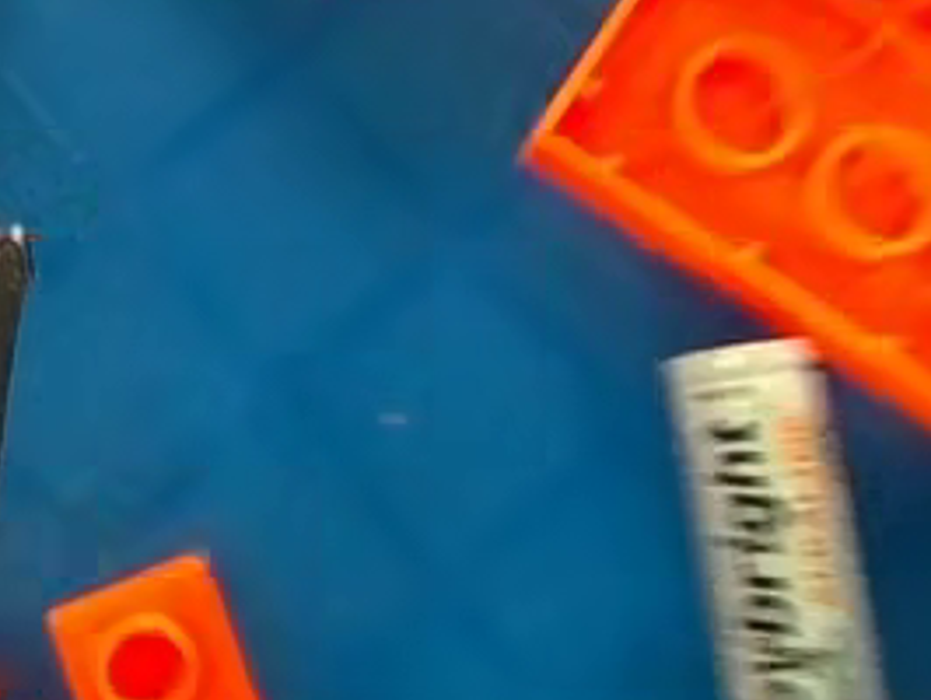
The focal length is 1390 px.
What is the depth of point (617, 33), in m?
0.14
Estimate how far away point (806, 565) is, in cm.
12.2
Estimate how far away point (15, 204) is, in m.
0.14
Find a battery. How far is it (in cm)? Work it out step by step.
Position in the image: (789, 649)
Endpoints: (713, 623), (864, 596)
Size in pixels = √((864 − 713)² + (623 − 596)²) = 153 px
Real size ≈ 1.3 cm
Depth = focal length × real size / size in pixels = 1390 × 1.3 / 153 = 11.8 cm
